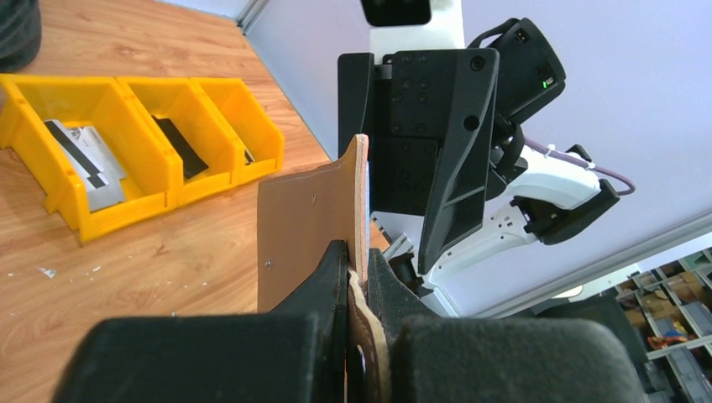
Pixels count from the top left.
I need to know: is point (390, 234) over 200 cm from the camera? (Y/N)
N

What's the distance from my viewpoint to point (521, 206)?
approximately 54.0 cm

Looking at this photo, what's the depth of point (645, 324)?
approximately 454.4 cm

